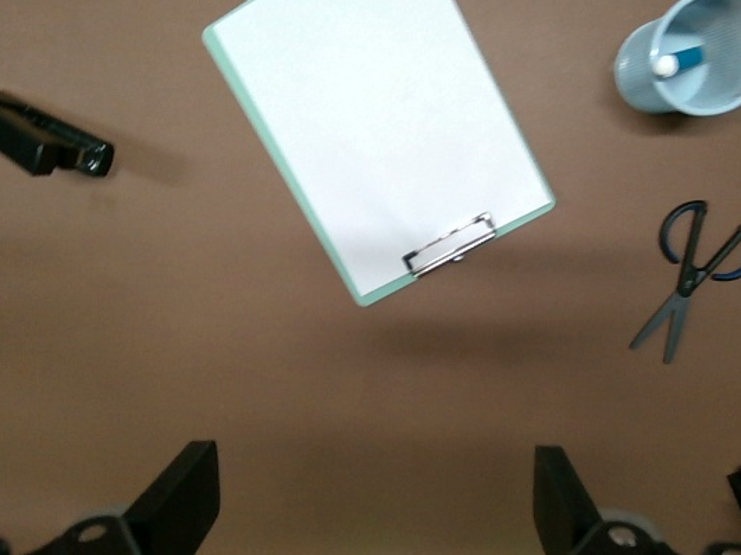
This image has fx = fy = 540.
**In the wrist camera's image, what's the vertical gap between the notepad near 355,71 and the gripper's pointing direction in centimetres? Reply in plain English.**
Offset is 19.9 cm up.

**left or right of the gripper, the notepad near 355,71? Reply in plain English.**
Left, judging by the image.

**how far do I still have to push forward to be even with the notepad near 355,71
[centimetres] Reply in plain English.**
37.0 cm or so.

